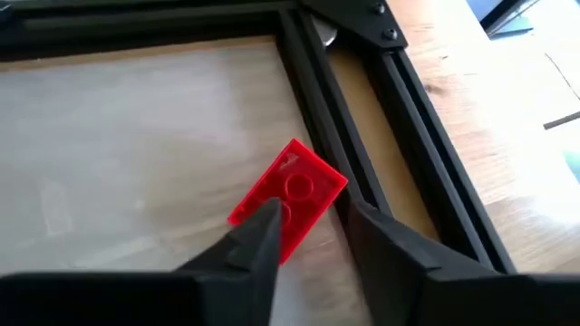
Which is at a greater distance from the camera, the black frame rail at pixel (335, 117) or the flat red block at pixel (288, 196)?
the black frame rail

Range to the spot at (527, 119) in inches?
approximately 8.6 inches

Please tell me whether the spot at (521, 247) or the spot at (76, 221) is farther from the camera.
the spot at (521, 247)

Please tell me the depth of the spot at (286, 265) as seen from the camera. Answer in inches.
approximately 5.8 inches

